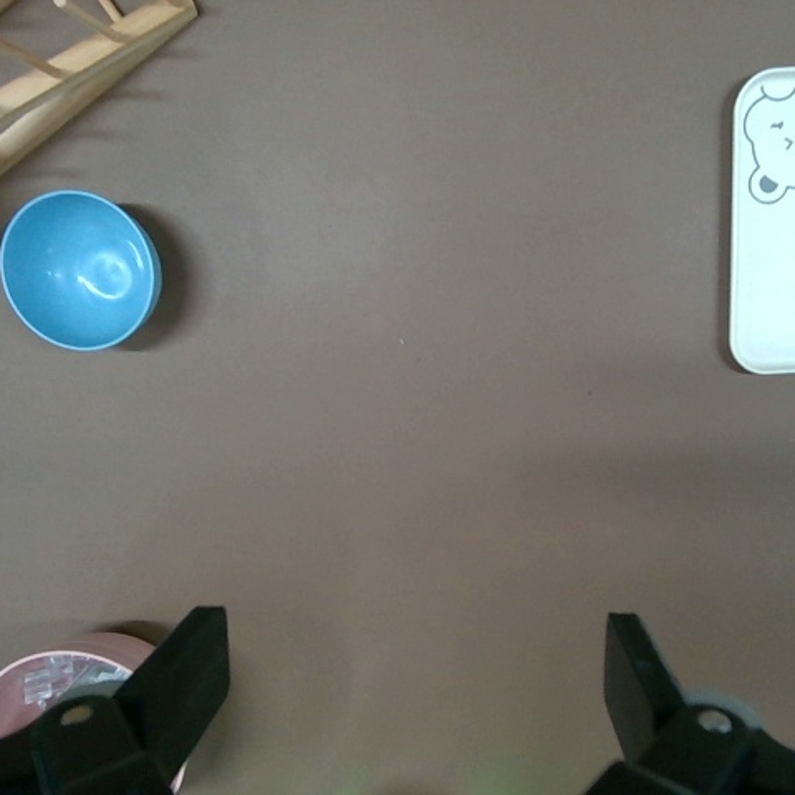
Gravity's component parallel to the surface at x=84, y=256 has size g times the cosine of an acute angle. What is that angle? 73 degrees
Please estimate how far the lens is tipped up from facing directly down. 11 degrees
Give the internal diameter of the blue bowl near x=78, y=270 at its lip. 12.4 centimetres
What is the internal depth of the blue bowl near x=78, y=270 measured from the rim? 3.8 centimetres
